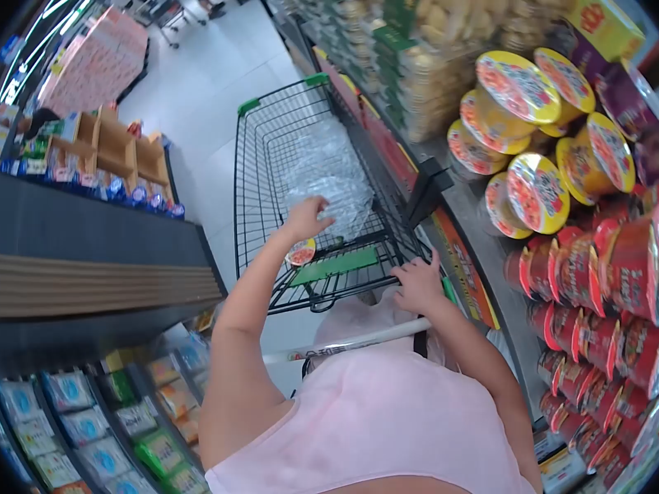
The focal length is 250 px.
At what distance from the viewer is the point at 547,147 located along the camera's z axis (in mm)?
367

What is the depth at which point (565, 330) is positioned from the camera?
295 mm

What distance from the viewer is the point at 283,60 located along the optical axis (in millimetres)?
1686

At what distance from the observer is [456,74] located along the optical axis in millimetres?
320

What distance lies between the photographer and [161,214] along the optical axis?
1.402 m

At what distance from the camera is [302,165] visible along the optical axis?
1.034 m

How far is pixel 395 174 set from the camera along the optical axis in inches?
35.15

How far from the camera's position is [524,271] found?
375 mm

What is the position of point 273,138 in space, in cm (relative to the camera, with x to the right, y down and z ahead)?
(-24.8, -47.8, 102.9)

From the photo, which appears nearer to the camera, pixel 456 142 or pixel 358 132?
pixel 456 142

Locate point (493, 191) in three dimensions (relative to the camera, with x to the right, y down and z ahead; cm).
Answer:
(31.0, -10.6, 40.2)

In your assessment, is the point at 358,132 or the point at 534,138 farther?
the point at 358,132

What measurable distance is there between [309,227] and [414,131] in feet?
1.036

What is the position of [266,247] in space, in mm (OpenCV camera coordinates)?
(-111, 2, 438)

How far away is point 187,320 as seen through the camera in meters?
1.460

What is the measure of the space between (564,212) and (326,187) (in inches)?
34.08

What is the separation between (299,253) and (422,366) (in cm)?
70.7

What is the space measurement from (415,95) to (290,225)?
0.326m

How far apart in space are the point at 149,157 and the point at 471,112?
2.374 meters

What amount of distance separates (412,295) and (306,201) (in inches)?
10.97
